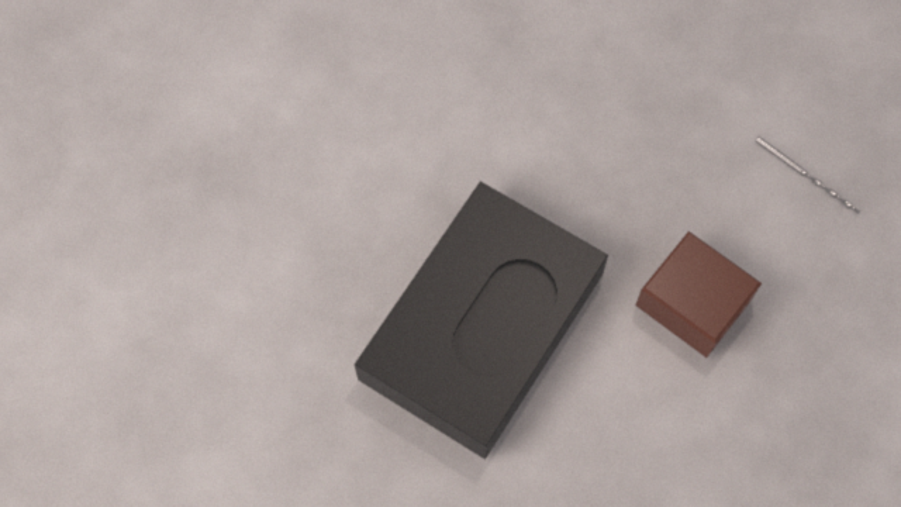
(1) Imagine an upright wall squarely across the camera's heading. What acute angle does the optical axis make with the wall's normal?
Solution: Around 69°.
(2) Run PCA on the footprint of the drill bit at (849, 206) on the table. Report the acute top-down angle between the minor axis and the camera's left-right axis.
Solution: Around 48°.
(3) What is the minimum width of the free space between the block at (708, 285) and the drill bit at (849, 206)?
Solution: Around 6.8 centimeters.
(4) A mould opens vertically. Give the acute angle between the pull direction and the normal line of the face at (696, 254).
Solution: Around 0°.
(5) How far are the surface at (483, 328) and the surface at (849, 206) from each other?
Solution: Around 19.3 centimeters.
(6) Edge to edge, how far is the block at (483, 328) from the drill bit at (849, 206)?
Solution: Around 10.4 centimeters.
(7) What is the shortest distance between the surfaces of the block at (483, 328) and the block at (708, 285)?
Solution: Around 2.1 centimeters.
